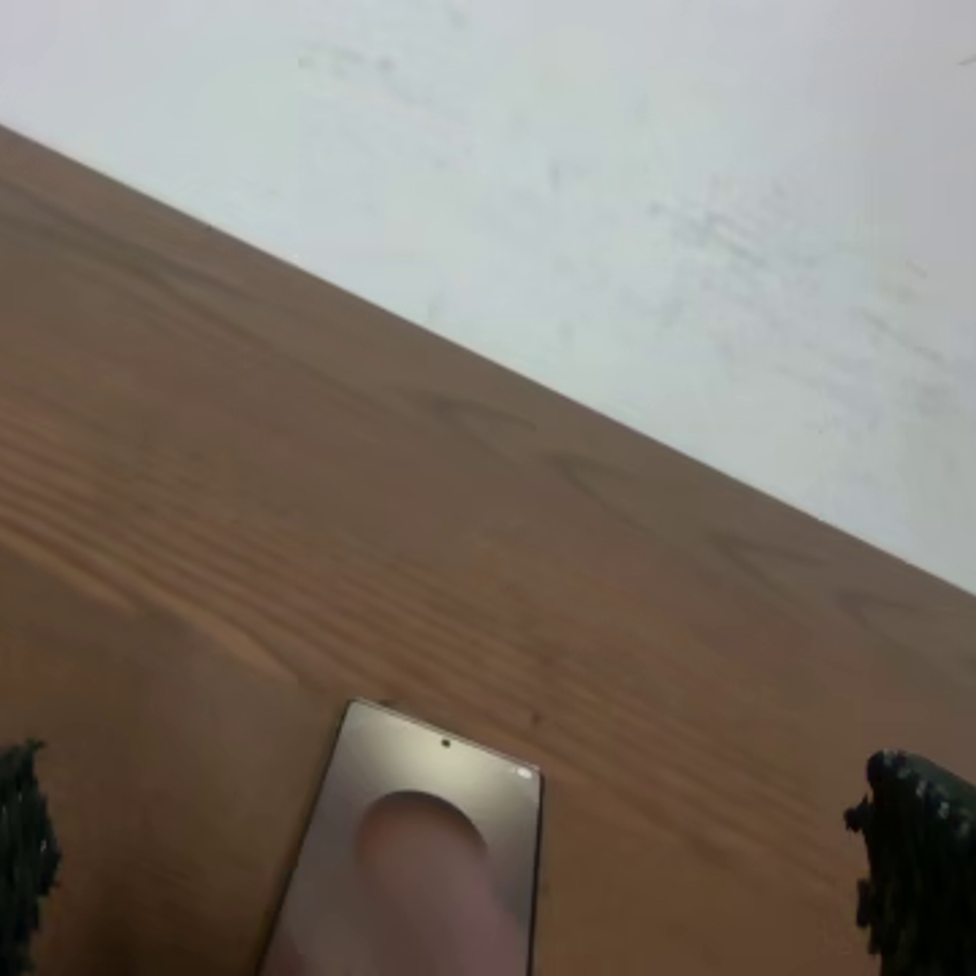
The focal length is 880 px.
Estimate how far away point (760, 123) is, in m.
0.527
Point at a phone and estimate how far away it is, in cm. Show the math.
Location: (408, 904)
Edge pixels: (303, 834), (532, 910)
Size in the image = sqrt((532 - 303)**2 + (910 - 834)**2) = 241 px
True size ~ 7.8 cm
Depth = focal length * true size / size in the image = 880 * 7.8 / 241 = 28.5 cm
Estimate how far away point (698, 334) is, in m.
0.595
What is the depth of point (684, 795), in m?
0.357
